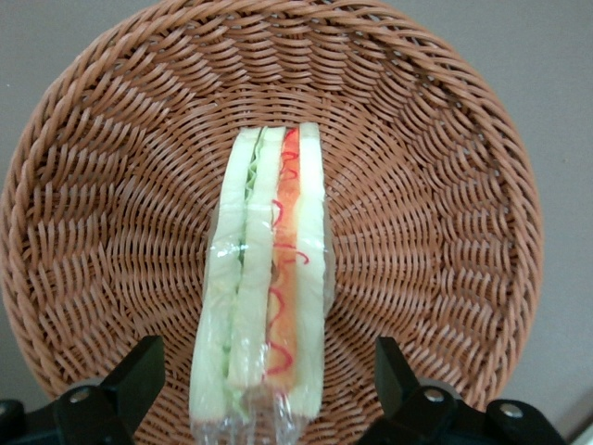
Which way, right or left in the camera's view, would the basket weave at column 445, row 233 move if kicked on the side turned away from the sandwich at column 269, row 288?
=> Left.
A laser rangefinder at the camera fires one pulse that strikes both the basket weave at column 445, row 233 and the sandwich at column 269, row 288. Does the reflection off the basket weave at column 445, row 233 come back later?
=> Yes.
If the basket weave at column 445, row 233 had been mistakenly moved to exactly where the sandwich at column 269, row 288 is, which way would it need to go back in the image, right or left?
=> Right.
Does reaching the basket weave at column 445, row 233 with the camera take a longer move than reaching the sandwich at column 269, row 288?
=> Yes.
